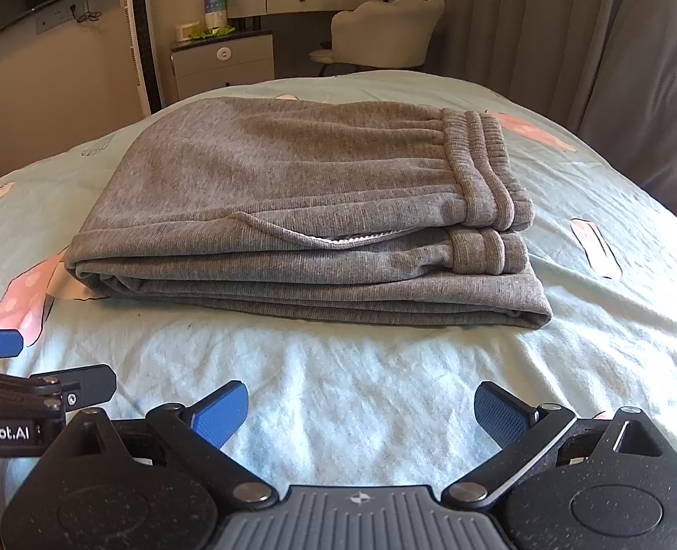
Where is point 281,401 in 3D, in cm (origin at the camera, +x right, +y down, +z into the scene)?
(-3.4, 7.3, 20.5)

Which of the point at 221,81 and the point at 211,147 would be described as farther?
the point at 221,81

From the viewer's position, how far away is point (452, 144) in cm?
28.7

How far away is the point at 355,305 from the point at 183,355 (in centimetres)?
12.1

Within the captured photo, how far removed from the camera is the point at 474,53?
4.512ft

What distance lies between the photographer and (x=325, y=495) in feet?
0.184

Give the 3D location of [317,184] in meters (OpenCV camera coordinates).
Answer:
(-0.016, -0.068, 0.273)

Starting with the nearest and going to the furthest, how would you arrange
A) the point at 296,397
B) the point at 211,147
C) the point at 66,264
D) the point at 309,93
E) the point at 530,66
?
the point at 296,397 → the point at 66,264 → the point at 211,147 → the point at 309,93 → the point at 530,66

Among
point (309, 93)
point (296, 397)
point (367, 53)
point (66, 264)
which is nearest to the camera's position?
point (296, 397)

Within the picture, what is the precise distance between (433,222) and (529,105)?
1369mm

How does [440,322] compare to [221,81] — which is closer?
[440,322]

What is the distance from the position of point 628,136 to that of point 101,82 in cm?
229.9

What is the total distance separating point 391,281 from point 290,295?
6.6 cm

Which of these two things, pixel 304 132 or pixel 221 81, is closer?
pixel 304 132

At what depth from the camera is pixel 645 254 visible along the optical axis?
0.959 ft

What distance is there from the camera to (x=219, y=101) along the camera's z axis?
1.220ft

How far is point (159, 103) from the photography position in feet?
4.696

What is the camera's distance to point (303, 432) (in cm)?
19.3

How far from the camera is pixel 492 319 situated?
238mm

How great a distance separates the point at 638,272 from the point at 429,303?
0.236 meters

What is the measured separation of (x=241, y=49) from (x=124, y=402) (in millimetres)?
1527

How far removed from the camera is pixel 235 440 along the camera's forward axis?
184mm

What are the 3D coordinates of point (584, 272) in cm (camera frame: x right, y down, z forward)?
(21.4, -0.6, 27.1)
